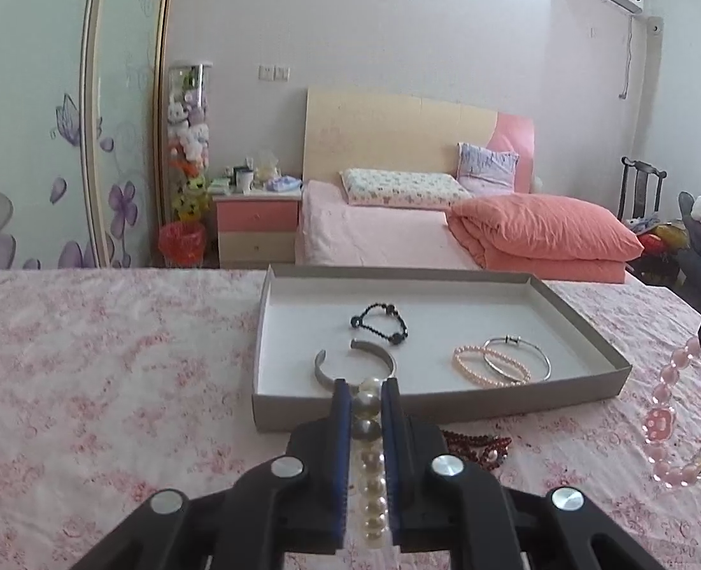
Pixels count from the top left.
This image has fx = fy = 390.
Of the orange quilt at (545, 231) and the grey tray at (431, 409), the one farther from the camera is the orange quilt.
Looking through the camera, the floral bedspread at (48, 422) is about 21.7 centimeters away.
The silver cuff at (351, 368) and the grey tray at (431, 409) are 8.6 centimeters apart.
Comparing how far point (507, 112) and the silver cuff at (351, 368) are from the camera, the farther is point (507, 112).
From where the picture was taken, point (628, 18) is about 194.9 centimeters away.
